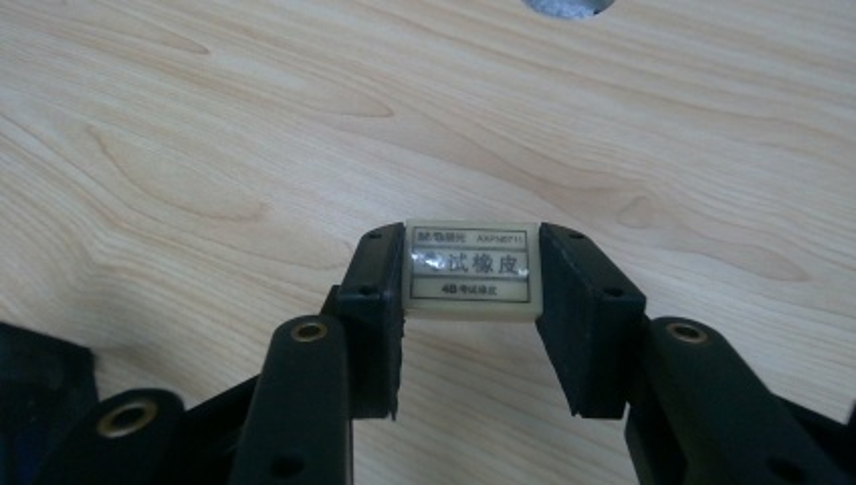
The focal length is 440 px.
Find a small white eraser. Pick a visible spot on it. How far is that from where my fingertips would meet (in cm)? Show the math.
Where the fingertips would meet: at (462, 267), depth: about 11.2 cm
Small white eraser: at (471, 277), depth: about 9.7 cm
Ahead = object depth - fingertip depth = 9.7 - 11.2 = -1.5 cm
Right of the fingertips: about 0.1 cm
Down from the fingertips: about 0.1 cm
Total distance = sqrt(ahead^2 + right^2 + down^2) = sqrt((-1.5)^2 + 0.1^2 + 0.1^2) = 1.5 cm
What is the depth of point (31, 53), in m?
0.214
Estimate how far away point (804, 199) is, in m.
0.161
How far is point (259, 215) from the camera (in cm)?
17.2
